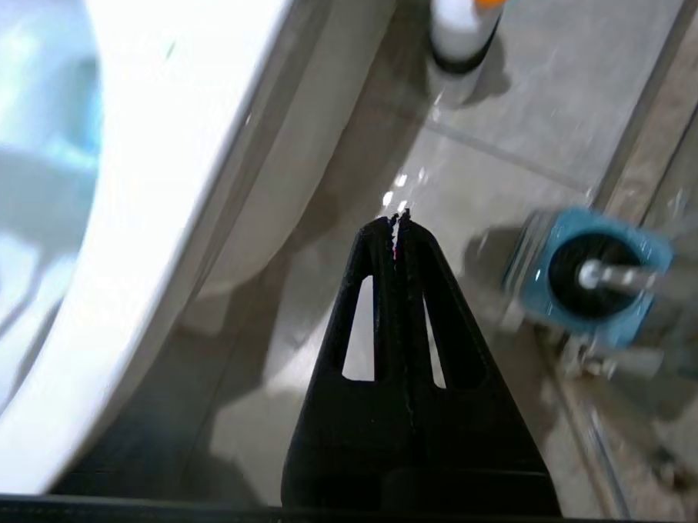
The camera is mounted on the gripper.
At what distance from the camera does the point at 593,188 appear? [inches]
22.3 inches.

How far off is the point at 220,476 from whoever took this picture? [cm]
The camera is 73.1 centimetres from the point at 220,476.

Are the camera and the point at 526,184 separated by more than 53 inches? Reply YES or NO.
NO

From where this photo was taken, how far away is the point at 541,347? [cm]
Roughly 60.1 centimetres from the viewpoint.

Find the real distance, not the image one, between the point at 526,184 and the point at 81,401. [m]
I'd say 0.506 metres.

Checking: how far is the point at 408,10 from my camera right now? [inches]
It's about 23.0 inches away.

